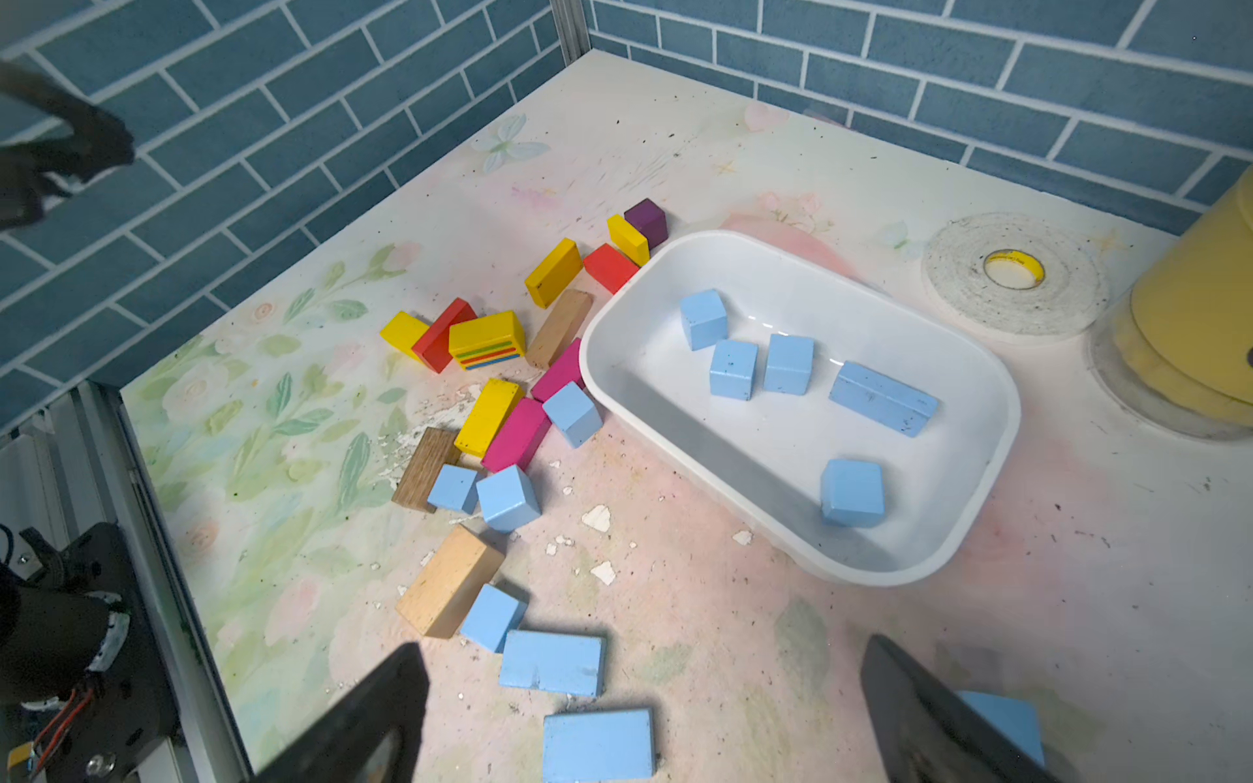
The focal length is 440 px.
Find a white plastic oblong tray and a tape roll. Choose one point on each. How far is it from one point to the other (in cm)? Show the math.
White plastic oblong tray: at (759, 447), depth ≈ 31.8 cm
Tape roll: at (1046, 300), depth ≈ 33.4 cm
Offset in the image plane ≈ 24.5 cm
Depth offset = 33.4 − 31.8 = 1.6 cm
Distance = √(offset in the image plane² + depth offset²) = √(24.5² + 1.6²) = 24.6 cm
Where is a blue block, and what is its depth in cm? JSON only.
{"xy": [868, 393], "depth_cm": 29.7}
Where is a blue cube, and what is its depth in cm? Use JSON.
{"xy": [789, 360], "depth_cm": 31.4}
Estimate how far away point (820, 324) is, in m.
0.332
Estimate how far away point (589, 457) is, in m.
0.338
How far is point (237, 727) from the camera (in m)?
0.289
